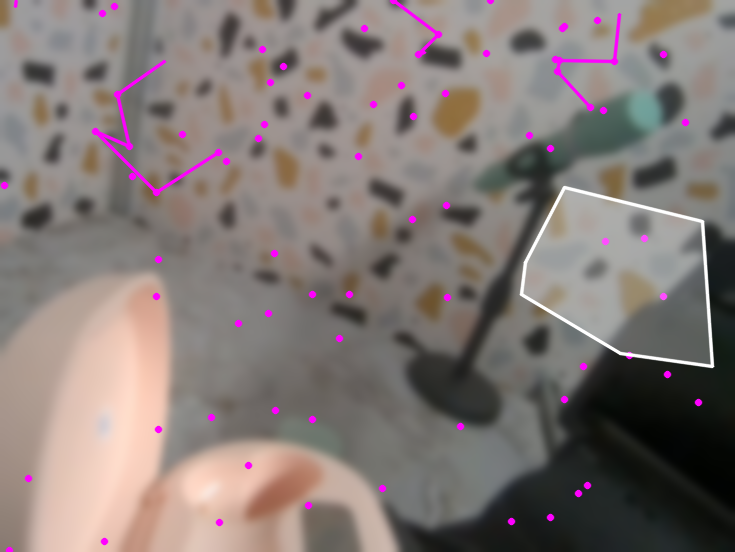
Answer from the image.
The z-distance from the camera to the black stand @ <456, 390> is 63 centimetres.
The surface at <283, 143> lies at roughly 74 centimetres from the camera.
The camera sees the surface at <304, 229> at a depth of 77 centimetres.
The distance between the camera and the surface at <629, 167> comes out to 68 centimetres.
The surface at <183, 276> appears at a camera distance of 64 centimetres.
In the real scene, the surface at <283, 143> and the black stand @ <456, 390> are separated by 41 centimetres, point to point.
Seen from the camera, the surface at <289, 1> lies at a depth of 67 centimetres.
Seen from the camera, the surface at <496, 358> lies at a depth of 78 centimetres.
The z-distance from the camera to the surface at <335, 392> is 55 centimetres.
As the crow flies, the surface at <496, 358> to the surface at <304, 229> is 34 centimetres.
